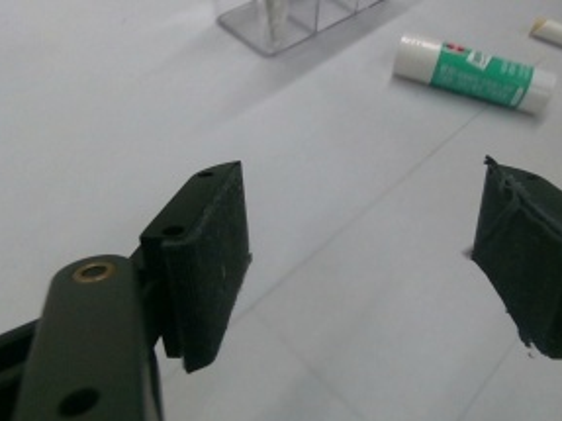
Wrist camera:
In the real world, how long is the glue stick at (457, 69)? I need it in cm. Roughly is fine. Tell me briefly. About 9 centimeters, I think.
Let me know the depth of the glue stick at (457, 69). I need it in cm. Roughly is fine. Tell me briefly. Roughly 25 centimeters from the viewpoint.
